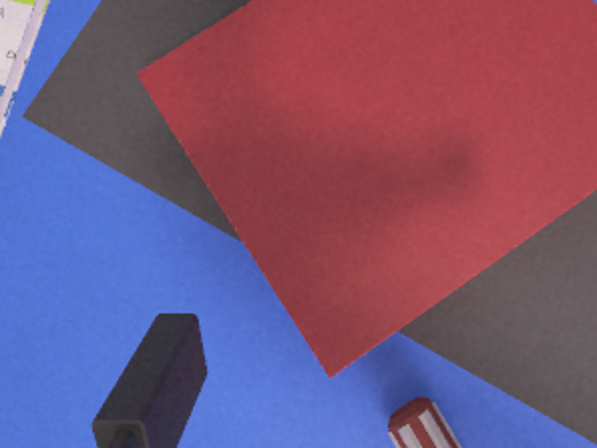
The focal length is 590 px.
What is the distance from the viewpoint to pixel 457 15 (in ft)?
0.932

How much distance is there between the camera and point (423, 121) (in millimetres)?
283

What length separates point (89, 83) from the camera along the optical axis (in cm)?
35.9

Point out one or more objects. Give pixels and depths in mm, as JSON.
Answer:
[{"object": "box", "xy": [409, 111], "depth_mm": 285}]

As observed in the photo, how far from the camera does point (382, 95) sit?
0.288 metres

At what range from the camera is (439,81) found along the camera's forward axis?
11.14 inches
